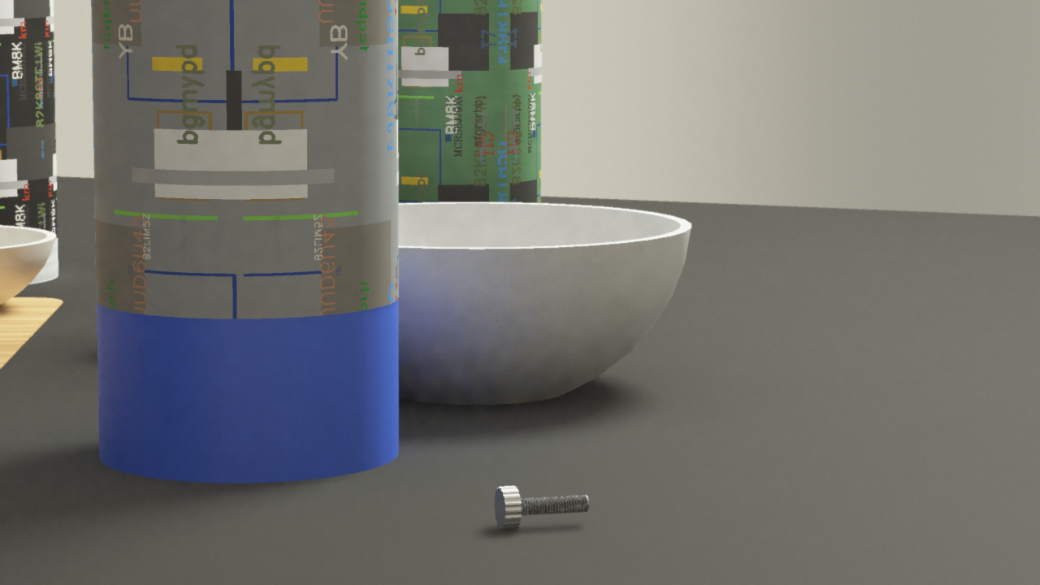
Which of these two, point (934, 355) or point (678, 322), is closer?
point (934, 355)

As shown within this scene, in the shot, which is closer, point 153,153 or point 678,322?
point 153,153

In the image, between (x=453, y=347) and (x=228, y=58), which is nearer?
(x=228, y=58)

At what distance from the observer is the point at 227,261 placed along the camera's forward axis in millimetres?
657

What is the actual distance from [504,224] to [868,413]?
0.146 metres

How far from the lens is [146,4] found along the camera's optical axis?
655 mm

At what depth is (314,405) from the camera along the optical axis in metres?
0.667

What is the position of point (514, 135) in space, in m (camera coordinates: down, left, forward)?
(-0.051, 0.002, 0.886)

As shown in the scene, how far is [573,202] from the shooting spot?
1339 mm

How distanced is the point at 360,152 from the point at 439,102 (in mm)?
210

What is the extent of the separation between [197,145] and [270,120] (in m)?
0.019

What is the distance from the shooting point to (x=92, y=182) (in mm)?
1437

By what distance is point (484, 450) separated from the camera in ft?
2.318

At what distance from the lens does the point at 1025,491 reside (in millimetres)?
657

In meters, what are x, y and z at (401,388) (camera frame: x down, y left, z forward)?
(0.027, 0.033, 0.770)

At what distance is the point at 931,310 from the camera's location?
3.171ft

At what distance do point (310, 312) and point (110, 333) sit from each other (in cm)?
5.2

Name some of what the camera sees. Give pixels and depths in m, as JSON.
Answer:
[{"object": "bowl", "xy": [526, 296], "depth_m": 0.739}]
